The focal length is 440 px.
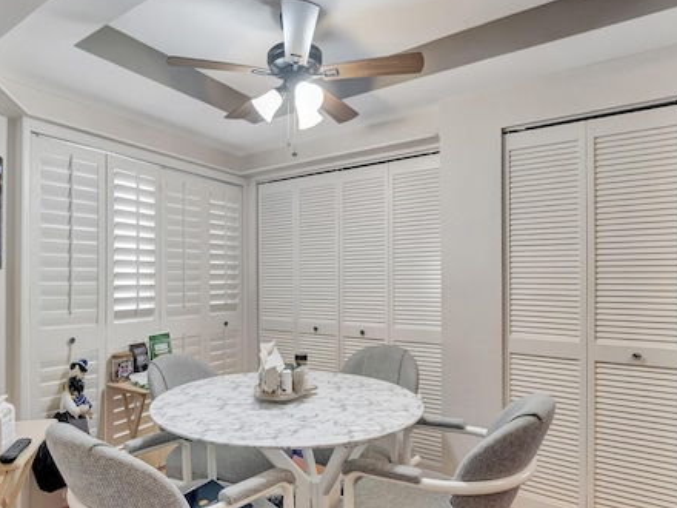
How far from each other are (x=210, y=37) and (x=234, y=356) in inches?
98.8

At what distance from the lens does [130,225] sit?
9.27ft

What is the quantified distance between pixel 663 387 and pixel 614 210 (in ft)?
2.92

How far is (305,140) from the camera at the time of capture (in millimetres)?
3509

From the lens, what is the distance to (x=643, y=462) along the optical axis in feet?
7.39

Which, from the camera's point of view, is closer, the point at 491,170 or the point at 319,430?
the point at 319,430

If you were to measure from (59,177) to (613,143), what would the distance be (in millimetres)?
3018

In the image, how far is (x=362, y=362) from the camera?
2636mm

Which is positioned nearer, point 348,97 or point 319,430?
point 319,430

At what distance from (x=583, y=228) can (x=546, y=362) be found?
0.74 meters

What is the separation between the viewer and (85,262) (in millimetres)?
2539

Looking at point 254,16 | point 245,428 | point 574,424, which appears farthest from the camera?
point 574,424

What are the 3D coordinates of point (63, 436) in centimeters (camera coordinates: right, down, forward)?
(-73, 48, 105)

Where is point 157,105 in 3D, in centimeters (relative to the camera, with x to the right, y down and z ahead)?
(-114, -93, 269)

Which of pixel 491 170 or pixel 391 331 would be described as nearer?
pixel 491 170

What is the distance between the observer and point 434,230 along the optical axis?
10.0ft

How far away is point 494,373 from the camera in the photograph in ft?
8.46

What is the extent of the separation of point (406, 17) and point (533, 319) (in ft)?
5.55

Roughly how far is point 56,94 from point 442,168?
2.31m

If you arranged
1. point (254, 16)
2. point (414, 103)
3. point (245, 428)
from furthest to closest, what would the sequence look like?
point (414, 103) > point (254, 16) > point (245, 428)

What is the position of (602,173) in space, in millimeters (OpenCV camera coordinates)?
(1333, -403, 2439)

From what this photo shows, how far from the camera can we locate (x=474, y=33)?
232cm

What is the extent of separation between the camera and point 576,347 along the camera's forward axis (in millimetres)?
2442
